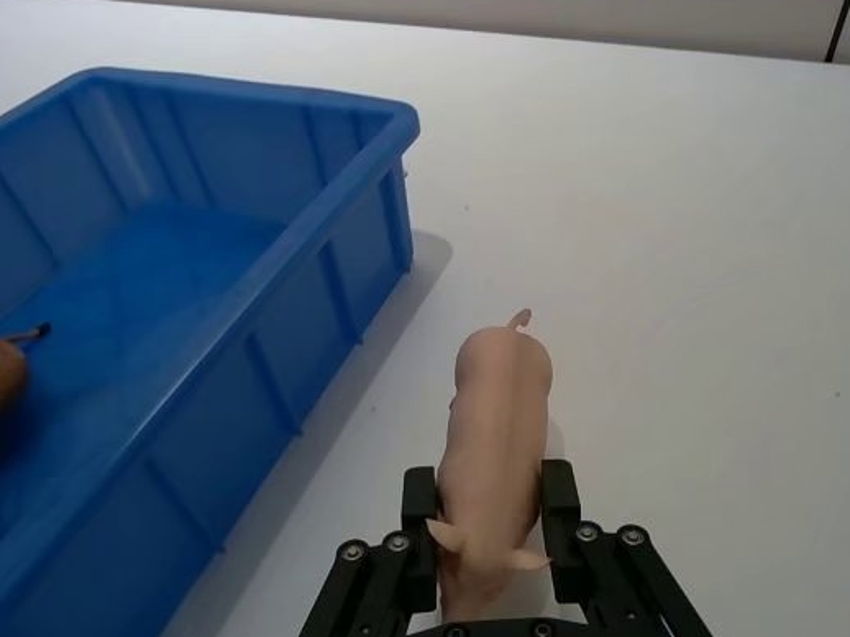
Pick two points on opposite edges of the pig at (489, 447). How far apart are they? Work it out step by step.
True span ≈ 7.5 cm
Edge pixels: (486, 607), (492, 328)
Span in pixels = √((492 − 486)² + (607 − 328)²) = 279 px
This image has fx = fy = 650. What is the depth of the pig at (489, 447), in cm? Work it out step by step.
Depth = focal length × true span ÷ span in pixels = 650 × 7.5 ÷ 279 = 17.5 cm
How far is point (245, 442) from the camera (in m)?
0.202
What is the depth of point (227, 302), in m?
0.183
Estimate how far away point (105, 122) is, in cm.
30.9
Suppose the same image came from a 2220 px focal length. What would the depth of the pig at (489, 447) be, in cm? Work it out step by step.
Depth = focal length × true span ÷ span in pixels = 2220 × 7.5 ÷ 279 = 59.7 cm
